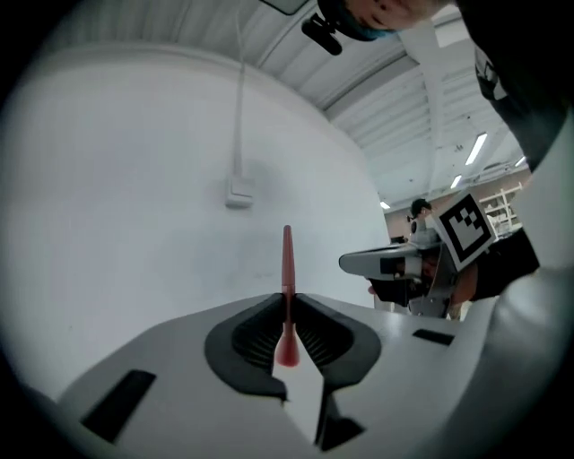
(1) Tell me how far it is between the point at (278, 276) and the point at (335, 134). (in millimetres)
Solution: 1685
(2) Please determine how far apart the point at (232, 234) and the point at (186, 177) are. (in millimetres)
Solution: 223
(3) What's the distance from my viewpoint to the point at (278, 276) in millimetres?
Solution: 437
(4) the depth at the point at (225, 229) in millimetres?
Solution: 373
